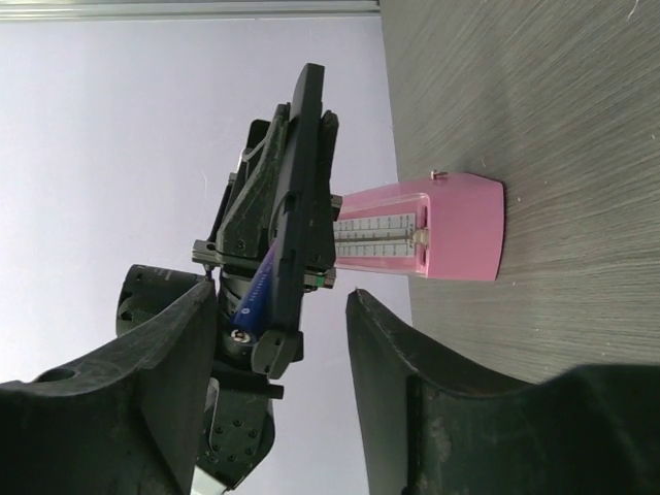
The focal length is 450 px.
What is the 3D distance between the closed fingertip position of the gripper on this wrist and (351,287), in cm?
59.5

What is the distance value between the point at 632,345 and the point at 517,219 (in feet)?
0.455

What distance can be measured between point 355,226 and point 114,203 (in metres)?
0.458

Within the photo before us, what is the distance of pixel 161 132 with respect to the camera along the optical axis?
0.716m

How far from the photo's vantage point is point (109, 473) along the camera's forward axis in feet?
0.198

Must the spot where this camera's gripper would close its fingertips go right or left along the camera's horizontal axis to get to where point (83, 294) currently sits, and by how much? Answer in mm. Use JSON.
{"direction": "left", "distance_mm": 374}

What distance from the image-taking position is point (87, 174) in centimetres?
68.9

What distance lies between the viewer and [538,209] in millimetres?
363

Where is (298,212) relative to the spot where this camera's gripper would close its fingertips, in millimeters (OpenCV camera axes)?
(6, -29, 5)

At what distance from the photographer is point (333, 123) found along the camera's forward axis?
189 millimetres

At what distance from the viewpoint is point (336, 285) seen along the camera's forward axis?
29.01 inches

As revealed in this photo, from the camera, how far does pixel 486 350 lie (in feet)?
1.505

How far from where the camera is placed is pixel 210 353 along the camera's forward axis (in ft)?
0.431

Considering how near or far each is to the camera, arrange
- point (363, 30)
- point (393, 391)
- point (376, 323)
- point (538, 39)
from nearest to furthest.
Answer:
point (393, 391) → point (376, 323) → point (538, 39) → point (363, 30)

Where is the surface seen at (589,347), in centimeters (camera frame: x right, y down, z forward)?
(17.7, 6.8, 32.0)

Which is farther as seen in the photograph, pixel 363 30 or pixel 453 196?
pixel 363 30

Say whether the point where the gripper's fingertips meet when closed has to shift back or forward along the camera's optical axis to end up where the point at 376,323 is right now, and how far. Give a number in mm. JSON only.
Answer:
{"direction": "back", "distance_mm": 38}

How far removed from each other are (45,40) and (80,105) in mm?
128

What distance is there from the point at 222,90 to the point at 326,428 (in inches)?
22.97

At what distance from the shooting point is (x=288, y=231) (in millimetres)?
147

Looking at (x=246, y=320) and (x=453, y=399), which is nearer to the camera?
(x=453, y=399)

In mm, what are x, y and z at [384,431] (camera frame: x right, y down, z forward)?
(11, 37, 91)

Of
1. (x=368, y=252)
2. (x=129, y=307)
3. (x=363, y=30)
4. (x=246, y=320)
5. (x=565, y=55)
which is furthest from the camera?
(x=363, y=30)

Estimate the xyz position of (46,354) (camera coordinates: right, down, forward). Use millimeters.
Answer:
(-441, 166, 652)

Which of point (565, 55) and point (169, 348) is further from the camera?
point (565, 55)

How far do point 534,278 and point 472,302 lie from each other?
11.2 centimetres

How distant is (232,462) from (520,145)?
336 millimetres
